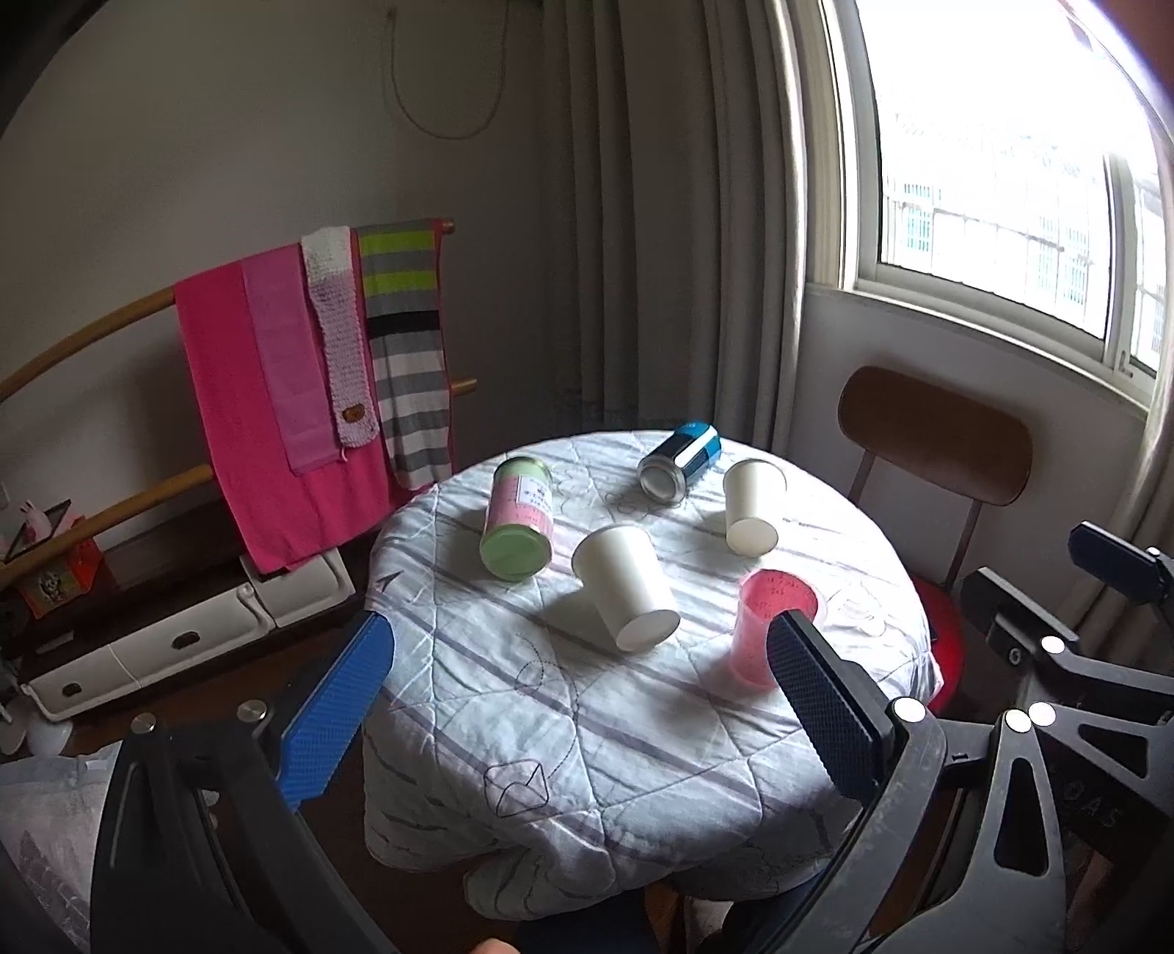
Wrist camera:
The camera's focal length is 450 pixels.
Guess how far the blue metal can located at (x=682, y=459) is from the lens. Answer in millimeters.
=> 492 mm
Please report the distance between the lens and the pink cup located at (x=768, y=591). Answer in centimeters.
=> 30.8 cm
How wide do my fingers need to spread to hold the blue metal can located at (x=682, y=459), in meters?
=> 0.055 m
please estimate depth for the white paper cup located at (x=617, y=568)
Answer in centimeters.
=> 33.7 cm
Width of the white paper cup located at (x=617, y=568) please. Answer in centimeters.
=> 5.8 cm
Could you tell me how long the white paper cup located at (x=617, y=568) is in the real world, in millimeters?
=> 101 mm
